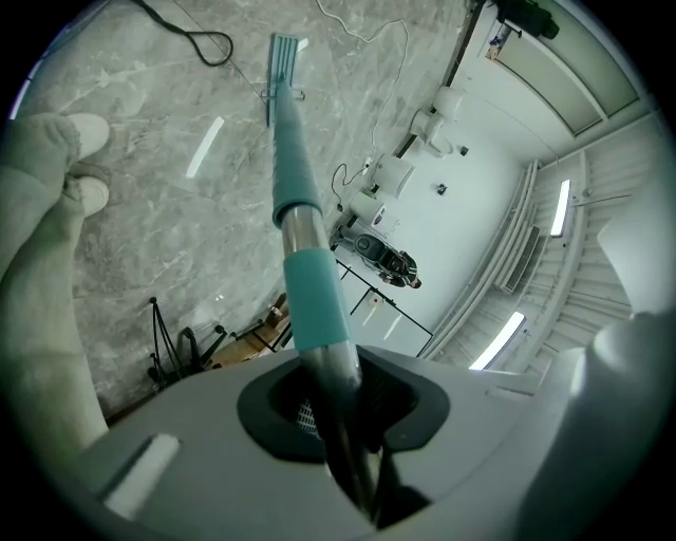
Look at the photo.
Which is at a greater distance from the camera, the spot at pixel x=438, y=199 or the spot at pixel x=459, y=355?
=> spot at pixel x=438, y=199
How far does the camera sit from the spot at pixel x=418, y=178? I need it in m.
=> 2.47
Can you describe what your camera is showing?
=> A fisheye view shows a teal and metal pole-like tool reaching over a grey marble-patterned floor, with a person's legs on the left and a white-walled room with bright ceiling lights on the right.
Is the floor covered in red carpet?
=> No, it's grey and marble-patterned.
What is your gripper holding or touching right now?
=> A teal and silver pole-like tool.
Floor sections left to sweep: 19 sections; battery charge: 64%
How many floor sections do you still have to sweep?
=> I still have 19 sections left to sweep.
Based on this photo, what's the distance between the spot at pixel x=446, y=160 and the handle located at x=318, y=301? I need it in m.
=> 3.68
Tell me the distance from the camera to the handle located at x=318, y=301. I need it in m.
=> 0.09
